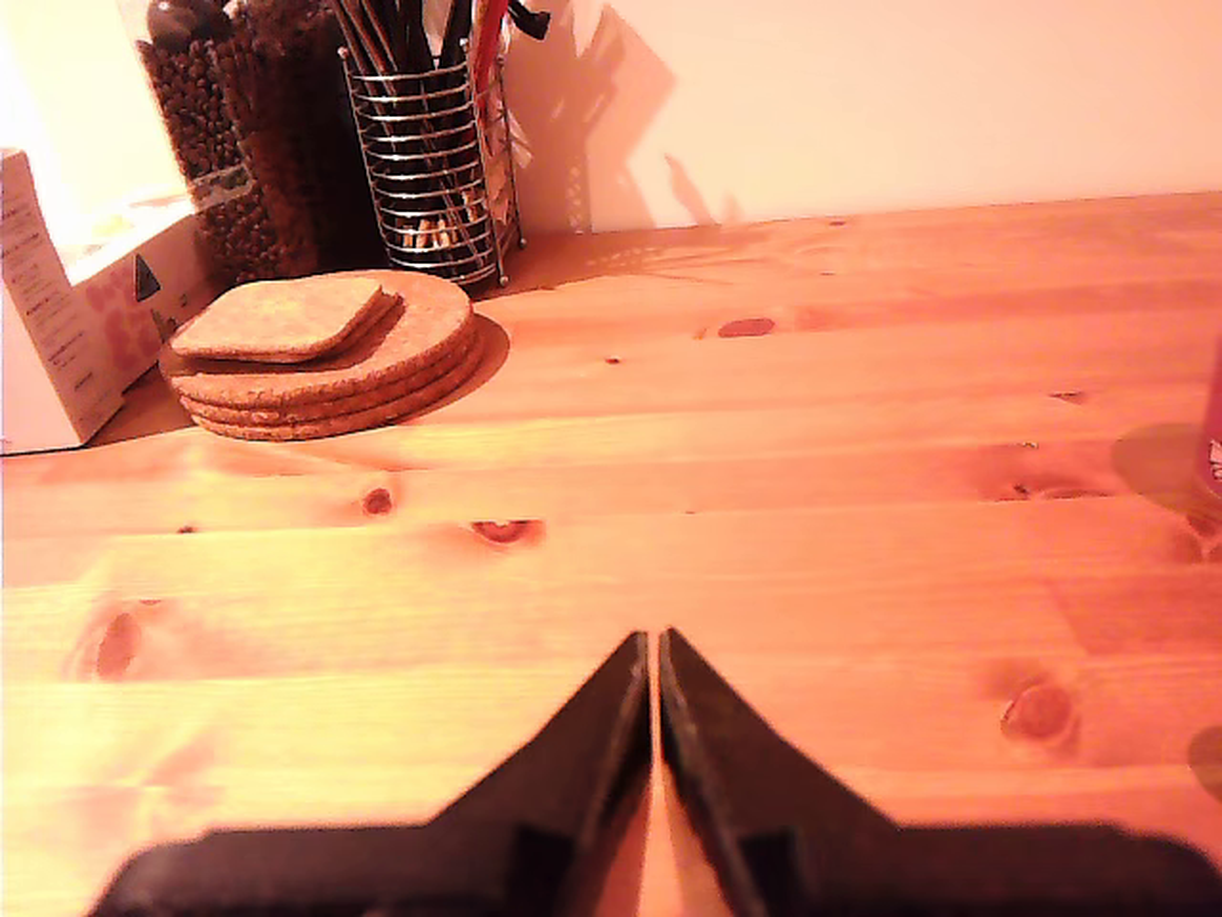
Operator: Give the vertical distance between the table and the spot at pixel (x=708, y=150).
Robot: 0.032m
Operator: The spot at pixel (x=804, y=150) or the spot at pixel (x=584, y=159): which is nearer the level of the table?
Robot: the spot at pixel (x=804, y=150)
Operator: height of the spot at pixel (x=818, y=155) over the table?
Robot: 0.015m
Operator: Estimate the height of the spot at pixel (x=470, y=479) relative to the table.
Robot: 0.000m
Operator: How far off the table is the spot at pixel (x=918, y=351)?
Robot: 0.000m
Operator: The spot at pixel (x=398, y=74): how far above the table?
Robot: 0.136m
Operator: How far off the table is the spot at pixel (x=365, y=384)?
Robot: 0.030m
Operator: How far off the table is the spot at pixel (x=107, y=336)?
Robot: 0.056m
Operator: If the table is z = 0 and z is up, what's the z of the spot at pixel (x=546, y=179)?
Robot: 0.033m
